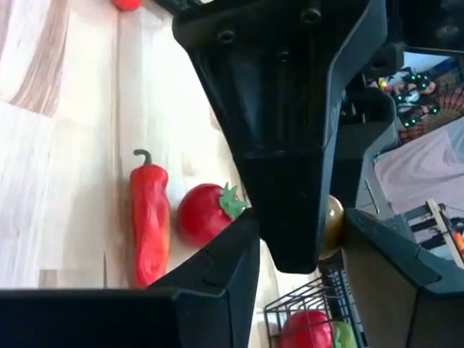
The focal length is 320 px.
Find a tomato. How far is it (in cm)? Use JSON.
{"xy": [305, 330], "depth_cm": 34.4}
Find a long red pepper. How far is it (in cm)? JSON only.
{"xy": [149, 177], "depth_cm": 28.4}
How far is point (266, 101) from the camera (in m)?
0.093
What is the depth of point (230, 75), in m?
0.094
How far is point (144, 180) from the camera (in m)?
0.281
